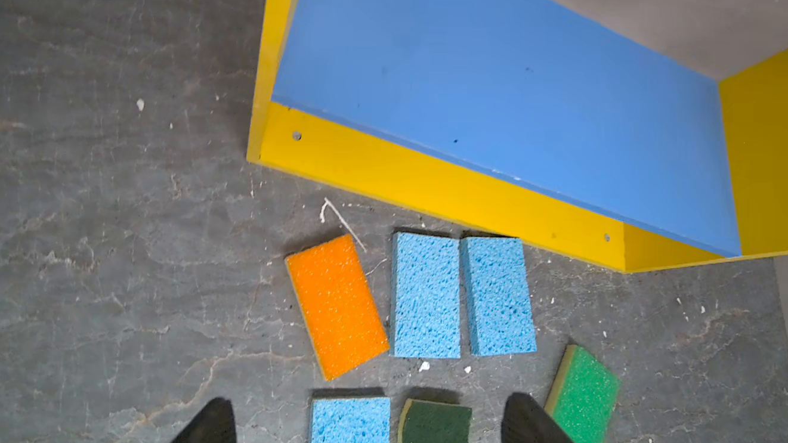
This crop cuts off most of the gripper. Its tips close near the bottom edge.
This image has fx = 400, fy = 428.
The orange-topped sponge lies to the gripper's left.
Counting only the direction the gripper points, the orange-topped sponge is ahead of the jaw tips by 246mm.
